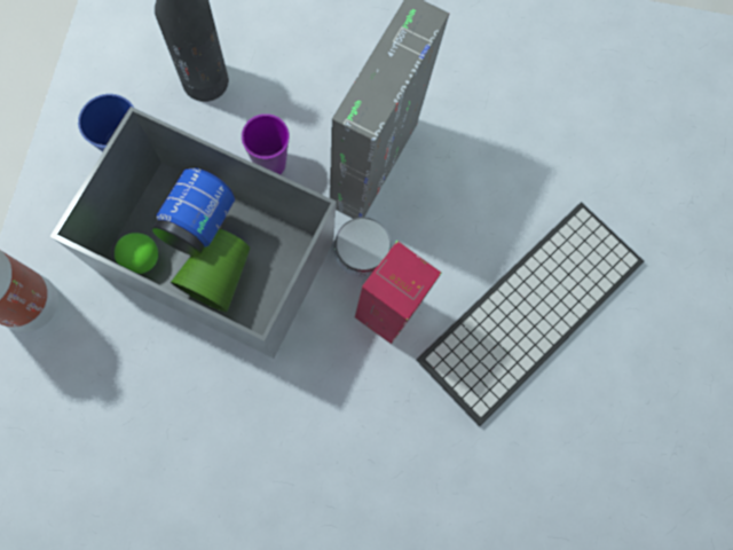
Prompt: What's the z-distance of the box near [395, 291] from the camera?
Options: 62.6 inches | 32.0 inches
Response: 32.0 inches

Prompt: How far into the scene is the keyboard near [529, 313], counting from the camera?
Options: 120.1 inches | 39.7 inches | 208.8 inches | 69.1 inches
Response: 39.7 inches

Prompt: From the camera's point of view, is the surface at [408, 134] more than 94 inches away?
Options: Yes | No
Response: No

